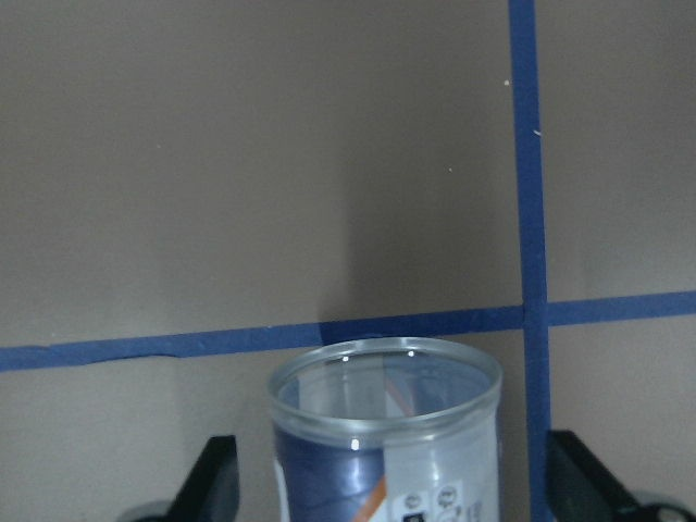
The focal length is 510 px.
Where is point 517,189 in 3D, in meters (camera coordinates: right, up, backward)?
(0.064, 0.028, -0.193)

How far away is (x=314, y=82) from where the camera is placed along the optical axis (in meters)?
0.187

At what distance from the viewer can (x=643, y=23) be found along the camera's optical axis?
0.609 feet

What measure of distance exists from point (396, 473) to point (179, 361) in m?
0.104

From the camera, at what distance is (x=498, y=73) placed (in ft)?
0.614

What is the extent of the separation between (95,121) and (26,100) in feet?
0.086

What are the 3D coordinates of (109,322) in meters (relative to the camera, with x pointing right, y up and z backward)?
(-0.094, -0.023, -0.197)

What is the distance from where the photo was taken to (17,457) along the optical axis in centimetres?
20.3

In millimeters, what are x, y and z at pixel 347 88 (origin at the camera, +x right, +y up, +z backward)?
(-1, 65, -187)

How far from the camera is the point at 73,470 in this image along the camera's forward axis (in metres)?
0.204

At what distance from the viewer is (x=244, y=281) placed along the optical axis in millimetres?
195

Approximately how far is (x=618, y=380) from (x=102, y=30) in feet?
0.782

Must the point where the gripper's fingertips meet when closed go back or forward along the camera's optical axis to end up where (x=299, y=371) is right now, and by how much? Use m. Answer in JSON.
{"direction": "forward", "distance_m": 0.038}

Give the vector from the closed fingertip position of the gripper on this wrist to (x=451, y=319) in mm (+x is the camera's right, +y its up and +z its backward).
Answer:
(28, 36, -38)

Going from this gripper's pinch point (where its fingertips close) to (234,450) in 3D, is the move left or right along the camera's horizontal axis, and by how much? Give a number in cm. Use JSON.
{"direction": "left", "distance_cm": 4.5}

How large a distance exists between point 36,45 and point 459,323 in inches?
7.45

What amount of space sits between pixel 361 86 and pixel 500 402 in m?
0.135

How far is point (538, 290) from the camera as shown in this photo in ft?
0.647

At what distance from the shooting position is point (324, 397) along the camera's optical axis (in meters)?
0.200

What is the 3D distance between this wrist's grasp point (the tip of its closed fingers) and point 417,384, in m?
0.042

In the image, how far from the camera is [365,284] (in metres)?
0.196

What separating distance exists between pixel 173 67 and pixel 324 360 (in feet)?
0.406
